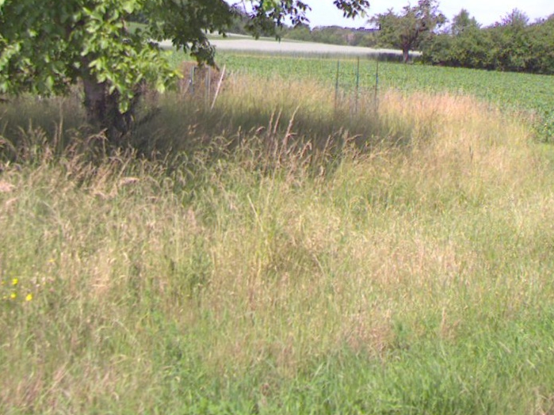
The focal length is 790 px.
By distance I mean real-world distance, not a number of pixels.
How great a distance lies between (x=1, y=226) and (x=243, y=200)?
2274 mm

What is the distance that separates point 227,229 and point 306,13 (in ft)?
21.5

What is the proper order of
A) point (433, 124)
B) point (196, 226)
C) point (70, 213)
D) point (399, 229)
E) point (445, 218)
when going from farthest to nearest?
point (433, 124)
point (445, 218)
point (399, 229)
point (196, 226)
point (70, 213)

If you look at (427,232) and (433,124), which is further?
(433,124)

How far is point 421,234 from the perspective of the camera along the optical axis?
25.6 feet

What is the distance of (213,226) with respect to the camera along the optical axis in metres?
7.17

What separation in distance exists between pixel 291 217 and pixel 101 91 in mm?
5666

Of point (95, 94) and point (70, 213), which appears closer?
point (70, 213)

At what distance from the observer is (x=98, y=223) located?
20.2 feet

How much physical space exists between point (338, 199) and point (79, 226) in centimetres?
273

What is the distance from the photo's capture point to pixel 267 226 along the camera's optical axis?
7.12 m

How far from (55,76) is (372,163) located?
3643 millimetres

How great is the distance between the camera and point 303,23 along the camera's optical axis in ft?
42.3

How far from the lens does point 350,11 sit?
1081 centimetres

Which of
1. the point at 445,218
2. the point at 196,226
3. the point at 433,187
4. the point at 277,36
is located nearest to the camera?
the point at 196,226

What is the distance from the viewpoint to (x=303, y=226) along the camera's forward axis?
7.27 metres

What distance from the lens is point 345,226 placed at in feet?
23.5

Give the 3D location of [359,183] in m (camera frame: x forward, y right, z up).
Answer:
(9.50, 0.97, 0.29)

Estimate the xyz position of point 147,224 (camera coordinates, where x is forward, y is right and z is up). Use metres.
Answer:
(6.62, -1.09, -0.14)

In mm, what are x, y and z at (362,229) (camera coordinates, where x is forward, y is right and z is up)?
(7772, 816, -188)

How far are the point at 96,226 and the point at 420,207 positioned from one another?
424 centimetres

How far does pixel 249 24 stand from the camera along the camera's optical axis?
13.8 meters

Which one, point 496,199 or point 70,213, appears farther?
point 496,199
